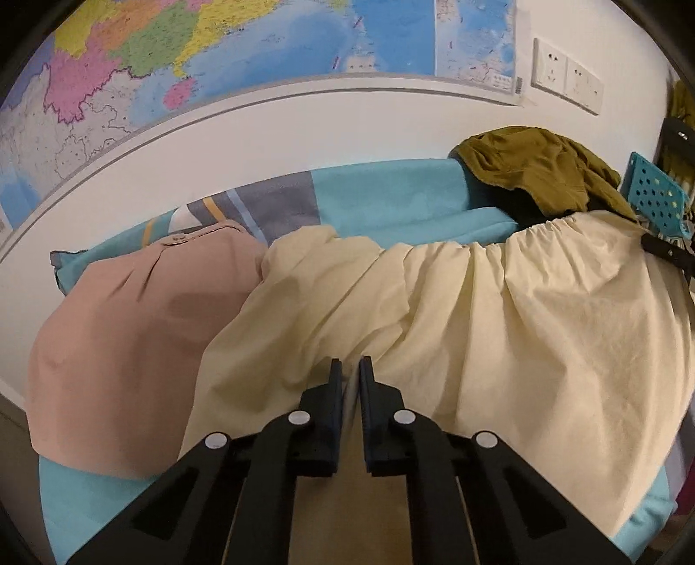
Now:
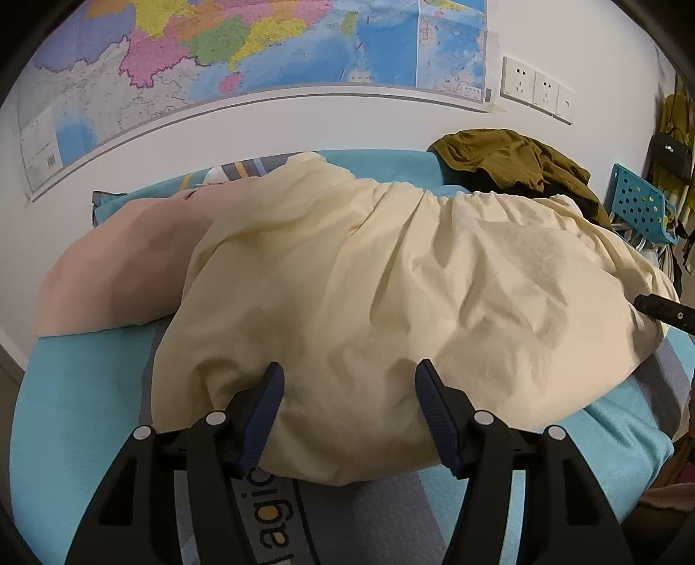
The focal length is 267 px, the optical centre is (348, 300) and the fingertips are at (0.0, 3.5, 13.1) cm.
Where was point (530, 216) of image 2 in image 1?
[593, 268]
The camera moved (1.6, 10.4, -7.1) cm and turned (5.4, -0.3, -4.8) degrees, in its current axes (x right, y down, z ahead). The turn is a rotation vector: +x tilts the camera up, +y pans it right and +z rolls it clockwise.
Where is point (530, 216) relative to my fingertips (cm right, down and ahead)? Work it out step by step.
Match in image 1: (593, 268)
Lens distortion: too large to triangulate
Depth by eye ≈ 22.7 cm
Right of the camera ≈ 19.5 cm
Down from the camera ≈ -9.0 cm
From the fingertips = (right, down, depth) − fingertips = (19.5, -9.0, 22.7) − (0.0, 3.5, 13.1) = (19.5, -12.5, 9.6) cm
If I closed now, would that point be between the fingertips? no
